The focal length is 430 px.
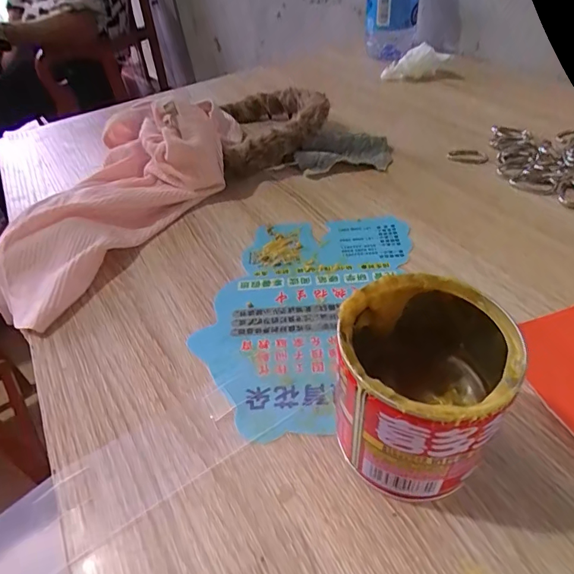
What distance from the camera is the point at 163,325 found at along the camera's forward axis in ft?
0.85

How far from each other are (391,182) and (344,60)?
55.6cm

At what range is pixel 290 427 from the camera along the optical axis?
0.20 meters

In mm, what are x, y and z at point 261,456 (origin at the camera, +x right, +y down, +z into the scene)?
(-12, 77, 194)

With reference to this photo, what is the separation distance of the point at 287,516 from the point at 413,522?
2.00 inches

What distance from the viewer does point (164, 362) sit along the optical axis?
0.781ft

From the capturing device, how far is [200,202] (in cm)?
36.4

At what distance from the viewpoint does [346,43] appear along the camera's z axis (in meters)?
0.79

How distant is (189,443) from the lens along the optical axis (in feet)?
0.67

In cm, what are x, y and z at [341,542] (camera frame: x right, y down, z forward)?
(2.1, 10.0, 16.7)

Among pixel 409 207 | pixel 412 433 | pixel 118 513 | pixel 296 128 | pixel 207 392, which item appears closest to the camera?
pixel 412 433

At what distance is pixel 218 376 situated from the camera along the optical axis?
0.23 meters

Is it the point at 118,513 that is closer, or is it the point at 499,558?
the point at 499,558

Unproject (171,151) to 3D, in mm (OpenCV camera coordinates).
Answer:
(-90, -106, 332)

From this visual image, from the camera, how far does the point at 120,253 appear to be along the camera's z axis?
309 millimetres

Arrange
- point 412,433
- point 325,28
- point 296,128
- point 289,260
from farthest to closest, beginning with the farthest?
point 325,28, point 296,128, point 289,260, point 412,433

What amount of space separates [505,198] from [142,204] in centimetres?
28.3

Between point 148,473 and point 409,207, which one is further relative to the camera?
point 409,207

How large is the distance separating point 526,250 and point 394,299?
0.546 feet

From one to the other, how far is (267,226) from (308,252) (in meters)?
0.04

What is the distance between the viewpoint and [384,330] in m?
0.19

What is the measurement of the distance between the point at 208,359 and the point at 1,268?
17.7 cm

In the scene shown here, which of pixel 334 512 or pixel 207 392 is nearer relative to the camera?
pixel 334 512
